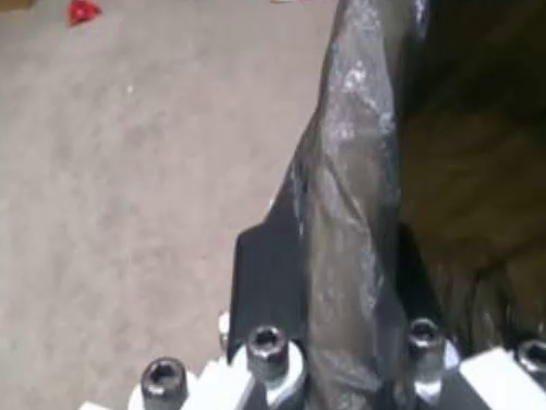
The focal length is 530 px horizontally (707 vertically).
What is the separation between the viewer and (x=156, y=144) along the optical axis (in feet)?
3.102

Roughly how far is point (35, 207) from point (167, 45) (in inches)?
18.04

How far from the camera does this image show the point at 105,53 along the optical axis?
1.190 m

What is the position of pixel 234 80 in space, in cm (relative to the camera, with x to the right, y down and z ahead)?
(-7.5, -18.6, 107.5)

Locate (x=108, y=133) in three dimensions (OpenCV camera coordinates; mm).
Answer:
(-298, -97, 979)

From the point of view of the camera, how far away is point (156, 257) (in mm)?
737

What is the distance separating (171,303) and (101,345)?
9.2 cm

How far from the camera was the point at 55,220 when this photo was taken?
2.704 ft

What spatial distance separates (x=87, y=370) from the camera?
2.048ft

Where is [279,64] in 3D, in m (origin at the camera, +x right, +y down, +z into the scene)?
(0.014, -0.213, 1.097)

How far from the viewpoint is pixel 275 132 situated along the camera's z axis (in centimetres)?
93.7

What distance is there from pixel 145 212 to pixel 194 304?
187 mm

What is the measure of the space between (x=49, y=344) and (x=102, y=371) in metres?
0.083

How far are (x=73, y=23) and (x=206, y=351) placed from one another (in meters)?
0.916

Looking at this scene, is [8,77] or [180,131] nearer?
[180,131]

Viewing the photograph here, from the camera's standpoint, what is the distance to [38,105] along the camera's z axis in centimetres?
106.4

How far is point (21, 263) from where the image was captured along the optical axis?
0.764 m

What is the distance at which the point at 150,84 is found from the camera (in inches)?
42.76

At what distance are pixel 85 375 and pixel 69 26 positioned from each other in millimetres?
873
